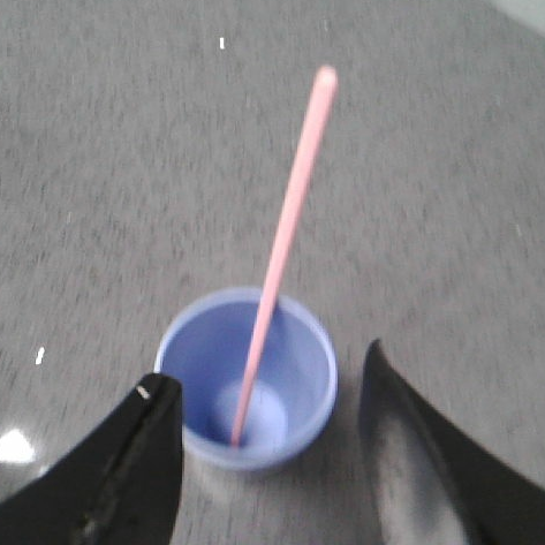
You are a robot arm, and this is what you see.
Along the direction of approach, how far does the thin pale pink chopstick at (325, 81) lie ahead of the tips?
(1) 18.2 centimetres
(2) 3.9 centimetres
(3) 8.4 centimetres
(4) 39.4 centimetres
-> 3
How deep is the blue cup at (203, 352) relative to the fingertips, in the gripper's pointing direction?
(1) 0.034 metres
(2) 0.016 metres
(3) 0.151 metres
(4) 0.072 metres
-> 3
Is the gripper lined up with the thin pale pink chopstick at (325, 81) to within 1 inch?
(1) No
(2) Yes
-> 1
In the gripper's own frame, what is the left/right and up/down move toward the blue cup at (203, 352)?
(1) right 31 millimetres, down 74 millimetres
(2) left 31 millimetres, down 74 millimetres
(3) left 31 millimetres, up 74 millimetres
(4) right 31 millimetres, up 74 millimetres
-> 2
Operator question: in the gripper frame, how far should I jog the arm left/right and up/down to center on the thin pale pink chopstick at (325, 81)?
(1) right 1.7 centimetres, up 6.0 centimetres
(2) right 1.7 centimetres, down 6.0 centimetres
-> 1
